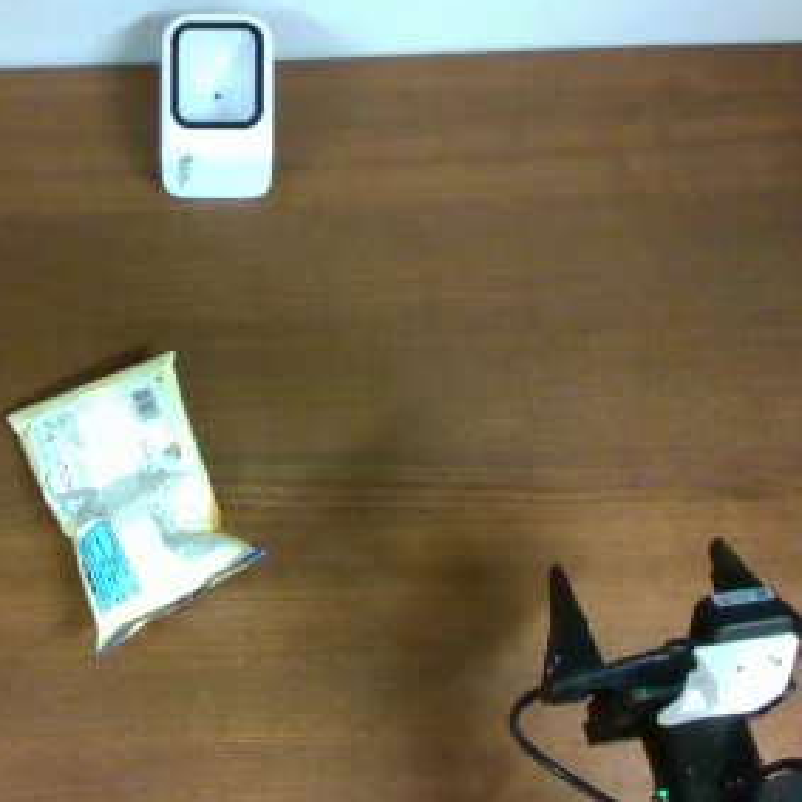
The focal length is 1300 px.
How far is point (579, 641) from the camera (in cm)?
71.6
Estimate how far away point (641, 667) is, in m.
0.703
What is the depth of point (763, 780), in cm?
60.9
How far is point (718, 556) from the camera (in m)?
0.764
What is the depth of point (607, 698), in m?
0.702
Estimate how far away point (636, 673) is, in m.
0.702
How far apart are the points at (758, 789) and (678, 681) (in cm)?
9.9
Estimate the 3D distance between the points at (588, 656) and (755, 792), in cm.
12.3
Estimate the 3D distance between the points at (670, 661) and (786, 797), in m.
0.112
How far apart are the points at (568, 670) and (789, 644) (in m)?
0.133
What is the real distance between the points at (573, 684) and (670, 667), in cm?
5.3
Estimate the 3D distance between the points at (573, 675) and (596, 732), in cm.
4.9
